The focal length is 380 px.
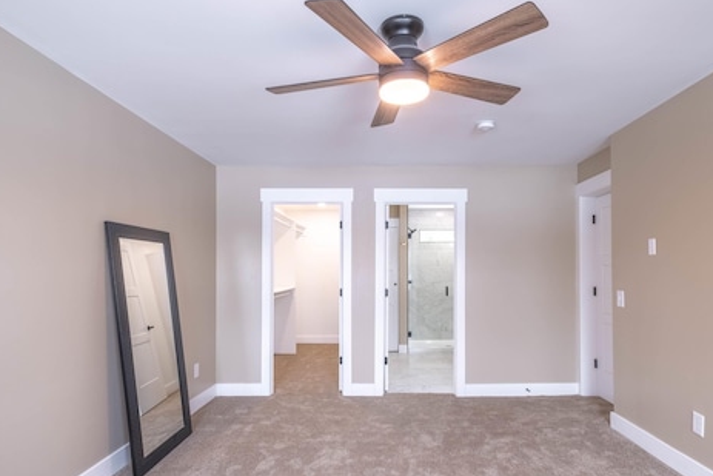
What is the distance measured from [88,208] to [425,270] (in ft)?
17.3

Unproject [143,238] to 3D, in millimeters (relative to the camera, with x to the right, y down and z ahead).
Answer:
(-1493, 15, 2803)

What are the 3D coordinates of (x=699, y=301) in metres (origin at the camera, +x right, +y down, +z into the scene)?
(2.04, 0.38, 2.15)

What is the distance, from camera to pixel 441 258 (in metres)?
6.74

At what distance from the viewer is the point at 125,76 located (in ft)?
7.64

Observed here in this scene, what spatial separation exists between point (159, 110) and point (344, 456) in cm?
270

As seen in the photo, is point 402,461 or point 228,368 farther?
point 228,368

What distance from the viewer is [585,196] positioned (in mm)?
3797

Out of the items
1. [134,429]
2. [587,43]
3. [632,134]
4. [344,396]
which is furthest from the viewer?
[344,396]

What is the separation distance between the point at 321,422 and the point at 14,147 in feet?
8.78

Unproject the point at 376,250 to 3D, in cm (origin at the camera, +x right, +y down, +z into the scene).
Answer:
(22, 14, 397)

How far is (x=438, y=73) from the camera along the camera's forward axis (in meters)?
1.73

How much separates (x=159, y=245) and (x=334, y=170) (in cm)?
183

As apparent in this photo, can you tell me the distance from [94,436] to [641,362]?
3.65 meters

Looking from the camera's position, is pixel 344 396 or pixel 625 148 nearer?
pixel 625 148

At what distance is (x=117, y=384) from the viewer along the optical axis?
2488 millimetres

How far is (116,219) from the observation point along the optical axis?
8.45 ft

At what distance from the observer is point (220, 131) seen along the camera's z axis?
10.3 ft

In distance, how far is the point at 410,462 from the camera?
2.45 metres

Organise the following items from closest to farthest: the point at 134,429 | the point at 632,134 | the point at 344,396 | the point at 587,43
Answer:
1. the point at 587,43
2. the point at 134,429
3. the point at 632,134
4. the point at 344,396

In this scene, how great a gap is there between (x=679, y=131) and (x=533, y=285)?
1903 mm

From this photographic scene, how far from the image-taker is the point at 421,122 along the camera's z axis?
9.36ft

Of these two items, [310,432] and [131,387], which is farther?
[310,432]
